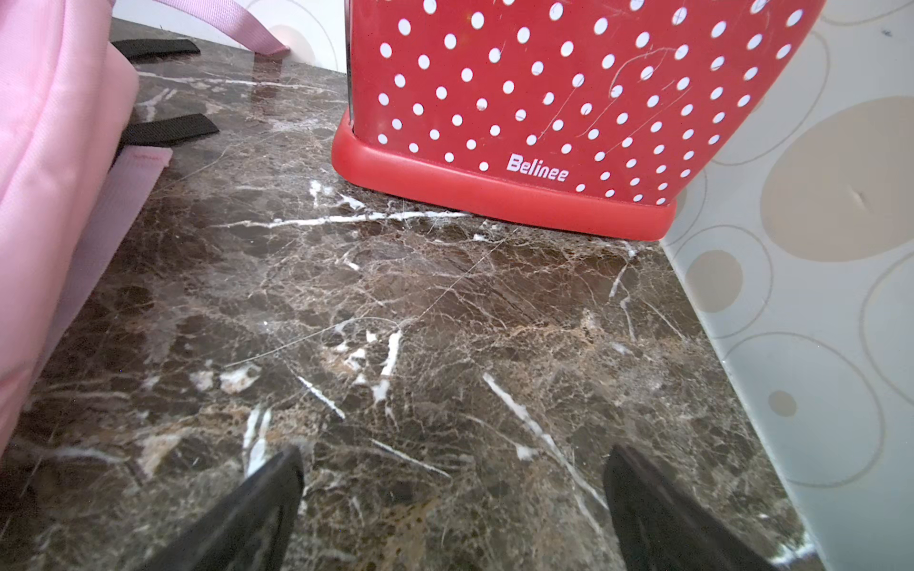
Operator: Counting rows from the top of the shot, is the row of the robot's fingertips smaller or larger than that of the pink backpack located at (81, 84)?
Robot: Larger
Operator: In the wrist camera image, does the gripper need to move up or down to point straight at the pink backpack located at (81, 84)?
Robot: Up
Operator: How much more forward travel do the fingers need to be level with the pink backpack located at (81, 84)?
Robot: 9.4 cm
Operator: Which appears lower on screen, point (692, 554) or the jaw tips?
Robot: Point (692, 554)
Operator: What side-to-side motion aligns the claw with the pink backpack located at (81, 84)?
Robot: Left: 16.2 cm
